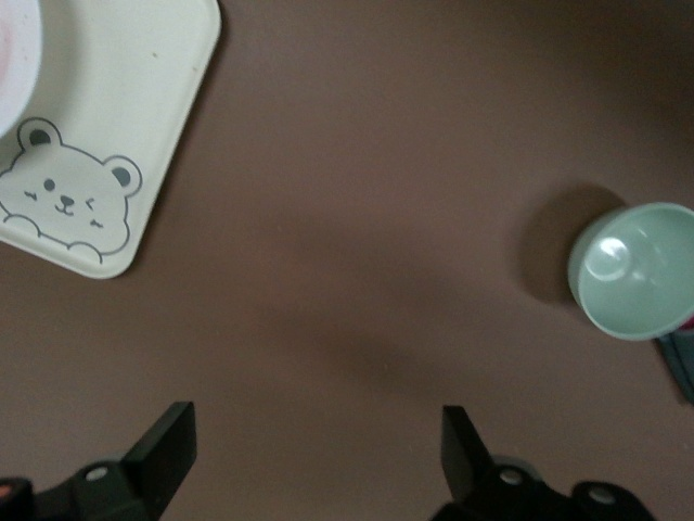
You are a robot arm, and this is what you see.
<question>How much should the hand move in the plane normal to the approach direction to point right at the white plate near (85, 157)? (Unit: meters)</question>
<answer>0.212 metres left and 0.125 metres up</answer>
<question>Quick check: fingertips to the white plate near (85, 157), along the approach axis, how far? (Unit: meters)</question>
<answer>roughly 0.208 metres</answer>
